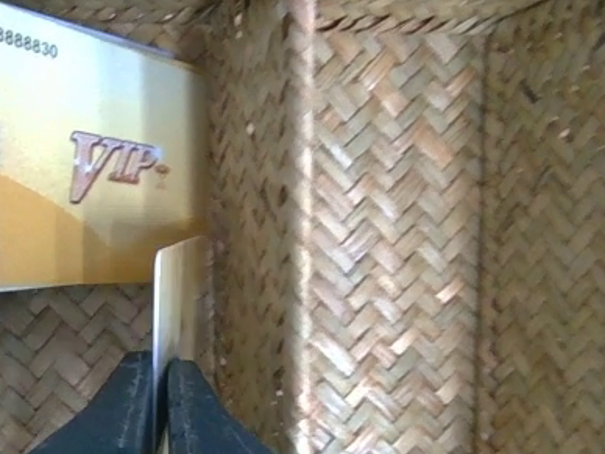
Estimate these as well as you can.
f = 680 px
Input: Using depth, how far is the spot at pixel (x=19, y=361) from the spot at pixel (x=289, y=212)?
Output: It comes to 3.4 inches.
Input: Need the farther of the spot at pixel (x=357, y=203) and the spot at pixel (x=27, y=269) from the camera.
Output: The farther one is the spot at pixel (x=357, y=203).
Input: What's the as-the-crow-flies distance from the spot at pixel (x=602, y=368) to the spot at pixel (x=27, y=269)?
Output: Straight line: 5.5 inches.
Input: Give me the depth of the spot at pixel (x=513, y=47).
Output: I'd estimate 8.1 inches.
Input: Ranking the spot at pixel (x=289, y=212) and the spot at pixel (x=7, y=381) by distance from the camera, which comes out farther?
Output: The spot at pixel (x=7, y=381) lies farther out.
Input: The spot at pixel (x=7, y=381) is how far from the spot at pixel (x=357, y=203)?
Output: Looks like 4.3 inches.
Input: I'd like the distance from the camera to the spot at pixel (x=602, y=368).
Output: Close to 7.0 inches.
